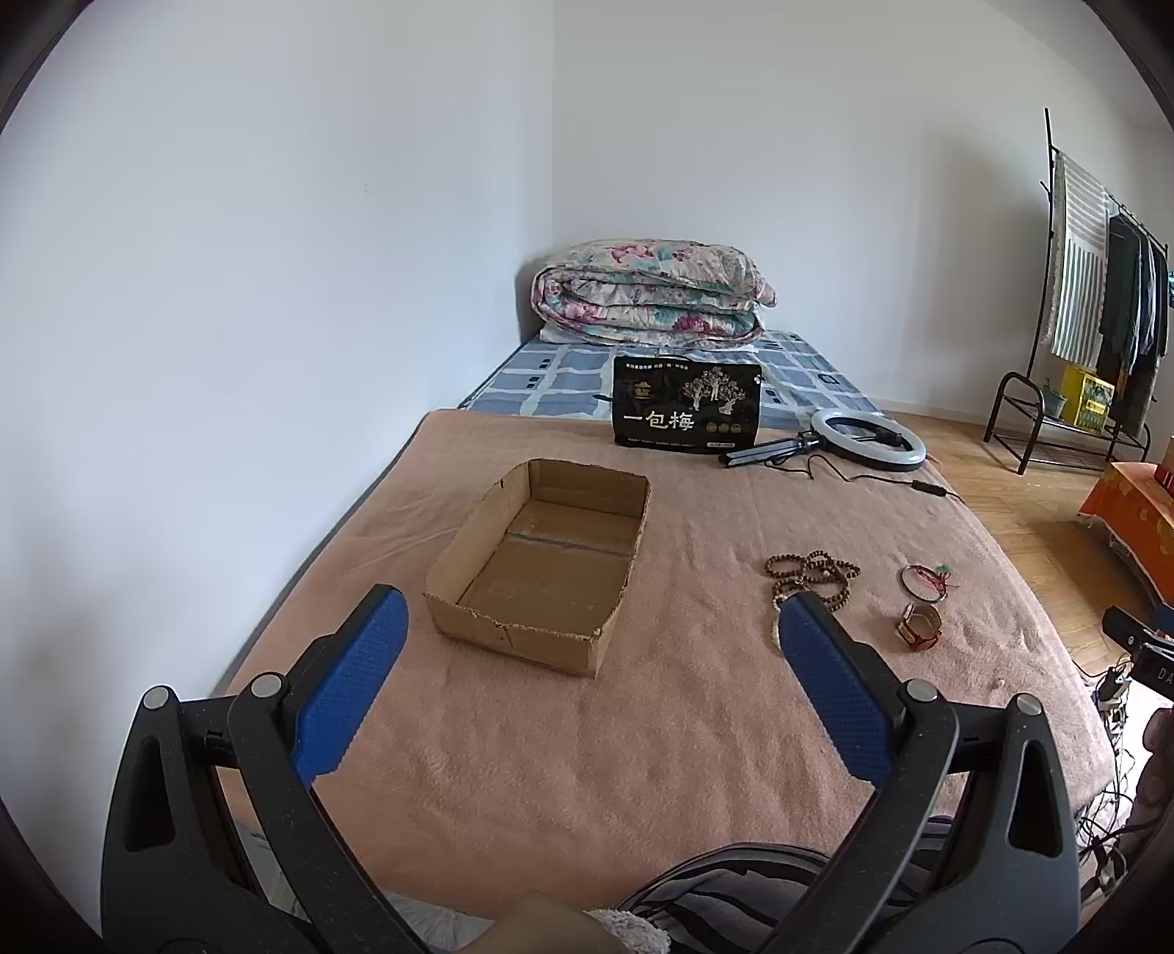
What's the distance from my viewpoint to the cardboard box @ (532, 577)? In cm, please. I'd estimate 47.1 cm.
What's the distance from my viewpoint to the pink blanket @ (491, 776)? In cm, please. I'd estimate 28.0 cm.
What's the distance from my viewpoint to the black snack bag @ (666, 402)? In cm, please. I'd estimate 70.7 cm.
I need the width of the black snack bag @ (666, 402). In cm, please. roughly 14.6 cm
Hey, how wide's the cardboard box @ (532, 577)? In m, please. Maybe 0.186 m.
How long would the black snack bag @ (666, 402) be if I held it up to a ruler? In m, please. Around 0.236 m, longest side.
